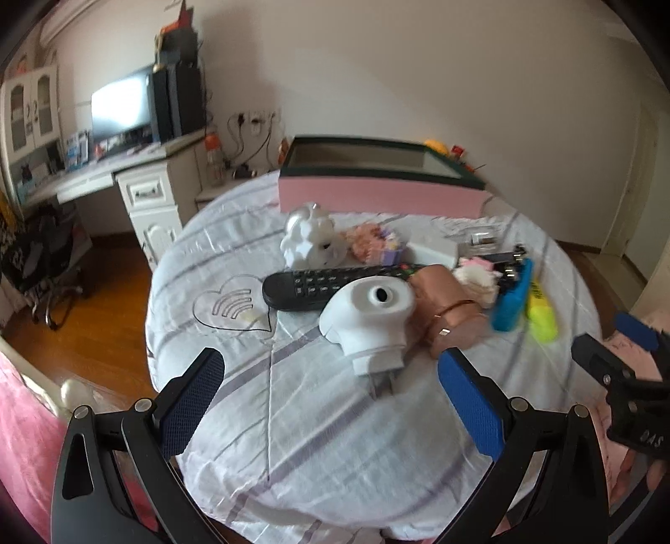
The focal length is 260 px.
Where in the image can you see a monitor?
[121, 107]

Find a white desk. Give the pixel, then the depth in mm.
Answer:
[134, 175], 767 mm

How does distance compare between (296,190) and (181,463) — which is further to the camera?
(296,190)

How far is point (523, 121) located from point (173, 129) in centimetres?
198.4

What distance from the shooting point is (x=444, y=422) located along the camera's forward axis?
0.12m

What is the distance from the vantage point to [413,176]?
28.8 centimetres

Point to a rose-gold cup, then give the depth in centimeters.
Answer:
(448, 309), 14.6 centimeters

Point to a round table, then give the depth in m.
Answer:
(318, 423), 0.120 m

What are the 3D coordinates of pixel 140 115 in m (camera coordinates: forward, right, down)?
(0.889, -0.995, -0.846)

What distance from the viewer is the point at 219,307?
0.594ft

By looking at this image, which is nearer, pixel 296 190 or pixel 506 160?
pixel 296 190

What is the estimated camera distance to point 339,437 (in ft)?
0.38

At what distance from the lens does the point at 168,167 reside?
78.3 centimetres

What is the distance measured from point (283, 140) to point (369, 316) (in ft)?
4.21

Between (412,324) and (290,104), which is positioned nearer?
(412,324)

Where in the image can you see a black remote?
[330,285]

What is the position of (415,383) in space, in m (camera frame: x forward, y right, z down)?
(0.138, 0.052, 0.065)

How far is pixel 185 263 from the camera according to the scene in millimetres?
221

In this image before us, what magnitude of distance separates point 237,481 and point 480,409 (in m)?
0.12

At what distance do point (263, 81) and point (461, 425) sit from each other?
1.45 meters

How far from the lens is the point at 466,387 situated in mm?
79

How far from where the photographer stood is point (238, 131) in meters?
1.16

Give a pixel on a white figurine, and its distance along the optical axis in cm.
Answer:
(307, 241), 20.4 cm
